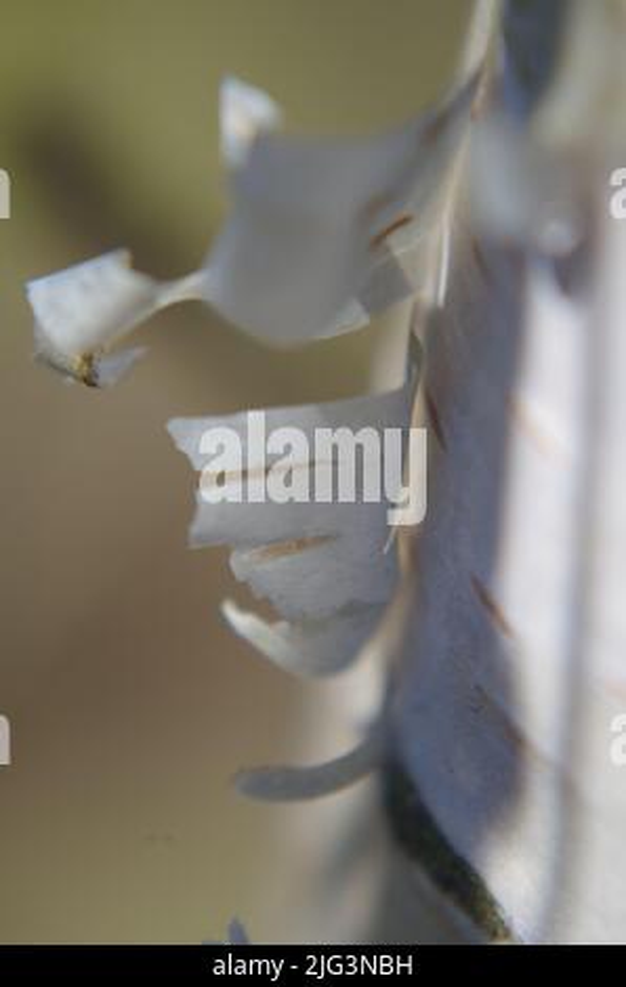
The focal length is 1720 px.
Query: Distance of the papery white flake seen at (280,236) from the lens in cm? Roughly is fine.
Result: around 14 centimeters
